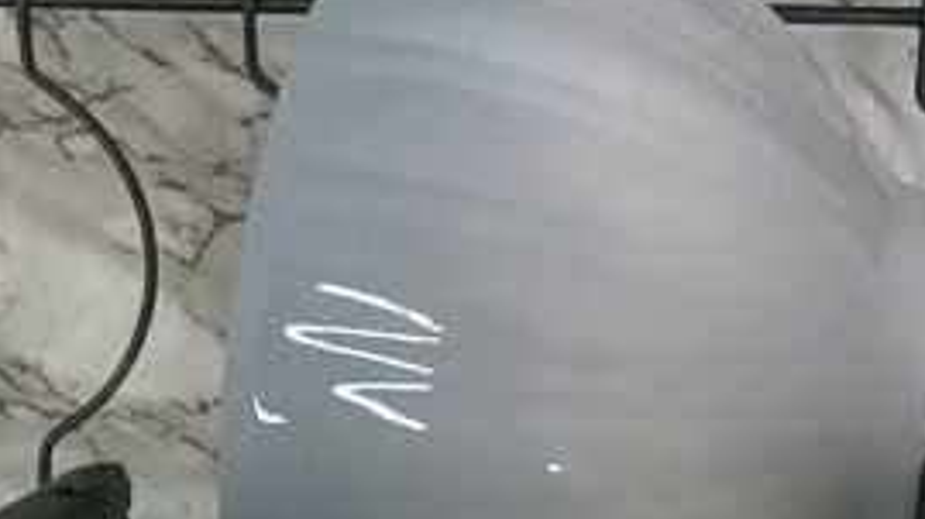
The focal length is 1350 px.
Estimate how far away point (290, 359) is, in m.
0.130
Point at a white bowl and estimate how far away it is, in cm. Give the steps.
Pixel: (582, 352)
Edges: (231, 336), (924, 417)
Apparent size = √((924 − 231)² + (417 − 336)²) = 698 px
Real size ≈ 7.3 cm
Depth = focal length × real size ÷ apparent size = 1350 × 7.3 ÷ 698 = 14.1 cm
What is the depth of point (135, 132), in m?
0.235
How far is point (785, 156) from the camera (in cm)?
14.2
